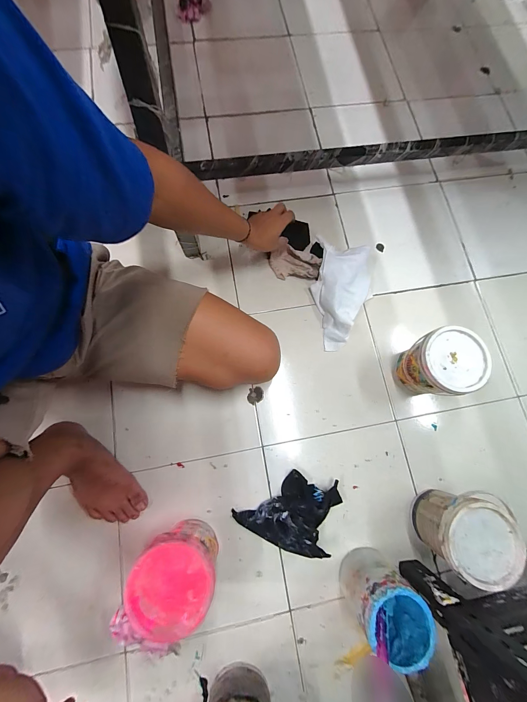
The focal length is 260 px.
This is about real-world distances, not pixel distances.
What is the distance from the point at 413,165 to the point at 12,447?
1.03 metres

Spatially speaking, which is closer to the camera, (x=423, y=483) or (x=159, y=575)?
(x=159, y=575)

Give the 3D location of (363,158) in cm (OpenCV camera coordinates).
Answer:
(24.1, -45.8, 64.8)

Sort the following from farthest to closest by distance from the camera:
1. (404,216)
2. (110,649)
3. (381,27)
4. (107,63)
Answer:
(381,27), (404,216), (110,649), (107,63)

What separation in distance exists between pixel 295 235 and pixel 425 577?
0.75 meters

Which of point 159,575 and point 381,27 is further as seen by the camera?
point 381,27

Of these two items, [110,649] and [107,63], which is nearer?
[107,63]

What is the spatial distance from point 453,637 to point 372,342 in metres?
0.50

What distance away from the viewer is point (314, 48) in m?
0.88

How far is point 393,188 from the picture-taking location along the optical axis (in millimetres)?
744

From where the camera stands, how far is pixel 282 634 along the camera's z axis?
466 millimetres

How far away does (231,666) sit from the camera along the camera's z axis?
0.45 metres

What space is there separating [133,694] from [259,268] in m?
0.85

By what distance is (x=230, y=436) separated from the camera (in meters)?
0.56

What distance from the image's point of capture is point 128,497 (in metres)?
0.51

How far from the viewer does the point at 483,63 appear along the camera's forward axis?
0.88 m

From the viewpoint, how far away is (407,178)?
747 mm

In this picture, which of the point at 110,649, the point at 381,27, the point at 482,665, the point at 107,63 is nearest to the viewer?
the point at 482,665

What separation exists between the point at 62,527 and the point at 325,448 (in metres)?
0.55

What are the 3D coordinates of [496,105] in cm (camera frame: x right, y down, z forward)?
(72.4, -75.6, 83.4)

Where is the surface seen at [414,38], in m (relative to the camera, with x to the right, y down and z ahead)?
(0.507, -1.041, 0.917)

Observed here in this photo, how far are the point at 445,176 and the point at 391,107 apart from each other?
281 mm

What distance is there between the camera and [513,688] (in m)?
0.26
